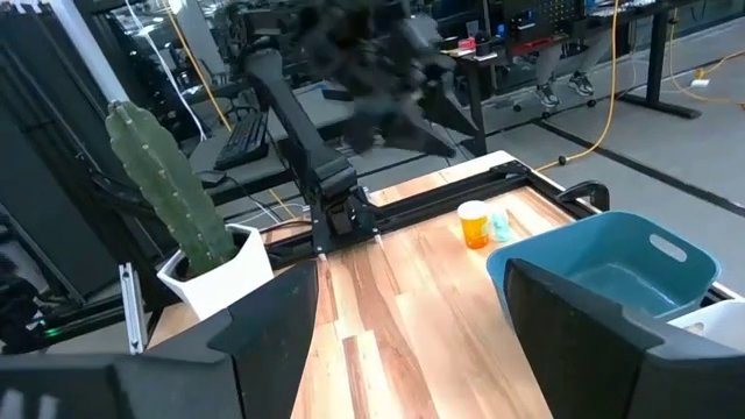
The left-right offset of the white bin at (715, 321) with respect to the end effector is 29 centimeters right.
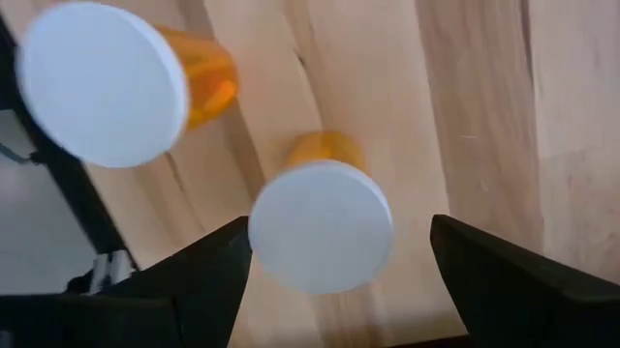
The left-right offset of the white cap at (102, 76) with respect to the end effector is 7 centimeters left.
